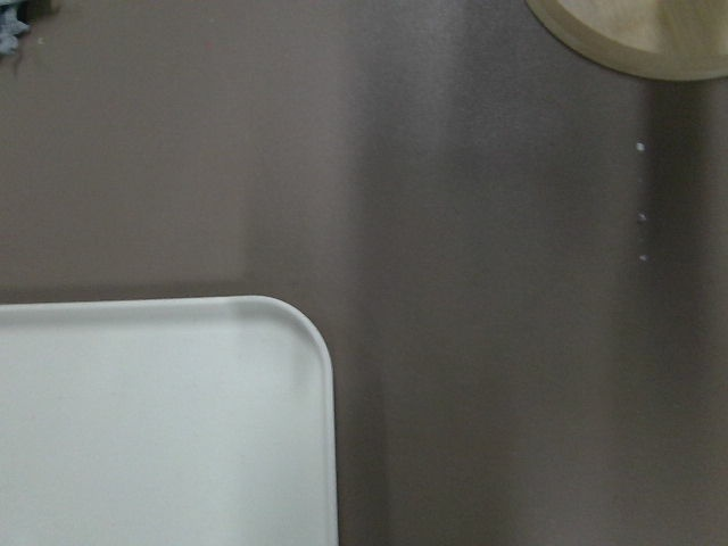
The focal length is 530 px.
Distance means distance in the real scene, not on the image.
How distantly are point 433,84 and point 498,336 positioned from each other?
0.116 meters

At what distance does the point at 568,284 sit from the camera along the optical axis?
0.731 feet

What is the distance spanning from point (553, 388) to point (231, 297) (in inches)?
5.81

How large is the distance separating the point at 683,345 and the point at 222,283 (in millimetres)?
201

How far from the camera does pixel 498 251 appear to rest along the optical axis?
8.98 inches

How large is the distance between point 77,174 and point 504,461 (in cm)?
24.2

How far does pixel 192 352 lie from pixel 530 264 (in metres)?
0.158

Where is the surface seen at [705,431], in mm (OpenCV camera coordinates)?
(137, 65, 211)

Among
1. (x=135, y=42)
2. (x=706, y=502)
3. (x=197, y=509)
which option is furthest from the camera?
(x=135, y=42)

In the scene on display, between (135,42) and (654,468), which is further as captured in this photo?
(135,42)

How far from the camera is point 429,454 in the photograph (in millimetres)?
227

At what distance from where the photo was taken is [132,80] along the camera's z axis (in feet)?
0.854

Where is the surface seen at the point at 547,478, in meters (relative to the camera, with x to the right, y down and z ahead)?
(0.076, 0.086, 0.219)

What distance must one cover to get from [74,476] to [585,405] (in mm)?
236

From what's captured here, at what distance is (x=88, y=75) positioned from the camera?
0.866ft

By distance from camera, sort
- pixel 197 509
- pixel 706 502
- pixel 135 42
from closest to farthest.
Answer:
pixel 706 502
pixel 197 509
pixel 135 42

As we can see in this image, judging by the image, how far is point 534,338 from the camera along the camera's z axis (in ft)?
0.733

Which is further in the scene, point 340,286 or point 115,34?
point 115,34

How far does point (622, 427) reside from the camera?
0.708 ft

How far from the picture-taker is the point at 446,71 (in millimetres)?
237

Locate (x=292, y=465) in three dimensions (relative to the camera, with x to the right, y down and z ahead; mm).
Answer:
(-32, 87, 234)

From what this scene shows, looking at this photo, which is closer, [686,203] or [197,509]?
[686,203]

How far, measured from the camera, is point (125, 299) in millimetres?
254
